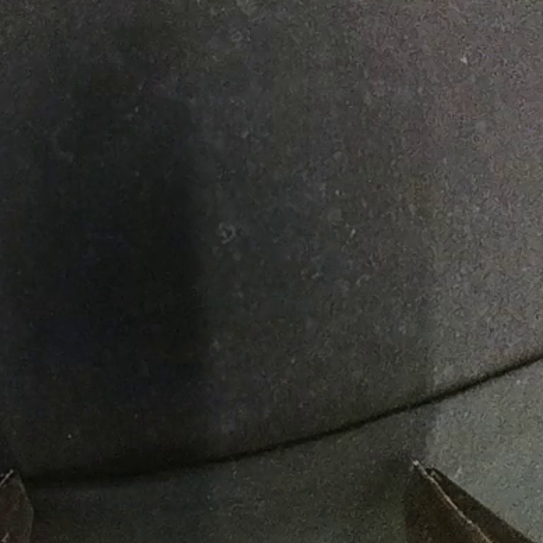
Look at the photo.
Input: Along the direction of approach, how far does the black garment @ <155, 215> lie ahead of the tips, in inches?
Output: 0.7in
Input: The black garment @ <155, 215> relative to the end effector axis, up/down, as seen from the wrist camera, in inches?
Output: 2.3in up
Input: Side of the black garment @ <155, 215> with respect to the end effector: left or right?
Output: left
